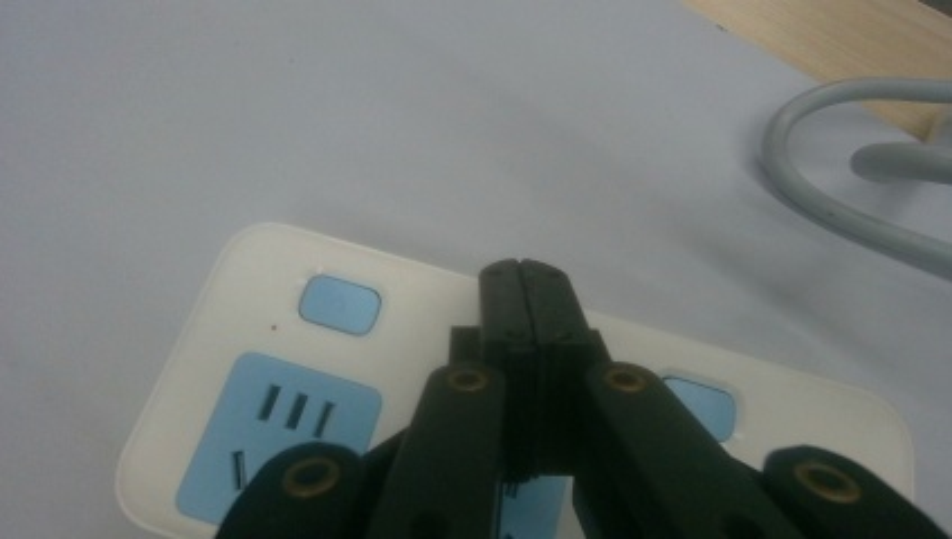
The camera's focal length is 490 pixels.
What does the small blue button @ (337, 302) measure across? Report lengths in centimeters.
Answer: 1.1
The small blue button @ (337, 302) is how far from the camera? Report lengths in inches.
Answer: 4.4
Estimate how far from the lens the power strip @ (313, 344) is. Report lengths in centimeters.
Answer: 10.9
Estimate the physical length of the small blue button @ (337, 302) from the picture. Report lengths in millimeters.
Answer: 18
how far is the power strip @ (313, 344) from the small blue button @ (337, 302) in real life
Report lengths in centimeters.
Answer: 1.1
